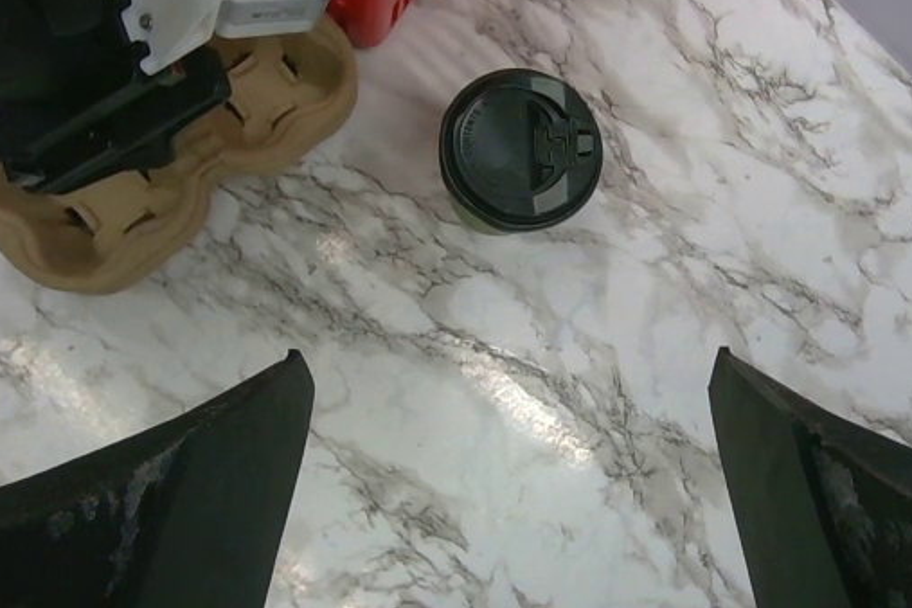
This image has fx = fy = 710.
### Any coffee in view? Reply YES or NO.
YES.

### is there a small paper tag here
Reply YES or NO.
NO.

